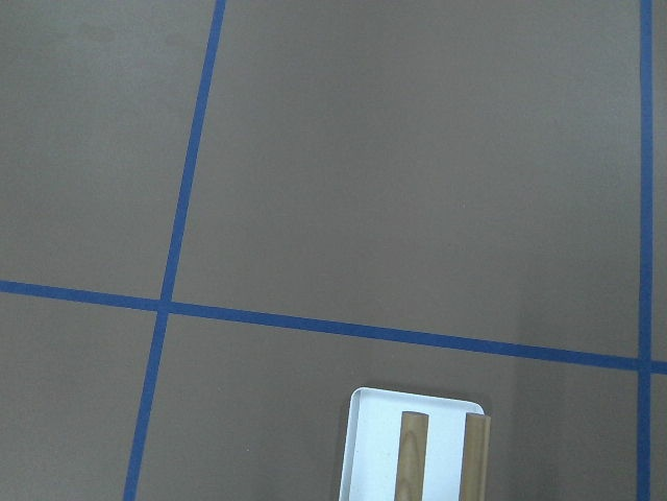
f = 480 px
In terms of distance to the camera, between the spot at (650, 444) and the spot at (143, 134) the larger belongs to the spot at (143, 134).
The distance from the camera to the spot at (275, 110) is 441 mm.
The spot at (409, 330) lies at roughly 402 mm from the camera.
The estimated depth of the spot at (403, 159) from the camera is 428 mm.
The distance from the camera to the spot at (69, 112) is 451 mm.
